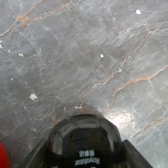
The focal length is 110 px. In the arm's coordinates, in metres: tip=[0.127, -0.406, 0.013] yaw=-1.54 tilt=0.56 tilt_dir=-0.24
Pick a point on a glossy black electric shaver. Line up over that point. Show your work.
Glossy black electric shaver: pixel (84, 145)
Spot straight below the gripper: (85, 143)
Error right in the picture ≈ -0.004 m
Error up in the picture ≈ 0.009 m
Picture right, in the arm's axes = (cos(yaw), sin(yaw)) = (cos(-1.54), sin(-1.54)) = (0.031, -1.000)
Picture up, in the arm's axes = (-sin(yaw), cos(yaw)) = (1.000, 0.031)
Move = error right · picture right + error up · picture up = -0.004 · (0.031, -1.000) + 0.009 · (1.000, 0.031) = (0.009, 0.004) m
Goal = tip + move = (0.127, -0.406) + (0.009, 0.004) = (0.136, -0.402) m
Distance to move = √(0.009² + 0.004²) = 0.010 m
Lined up to begin with (within 0.02 m)? 0.010 < 0.02, so yes
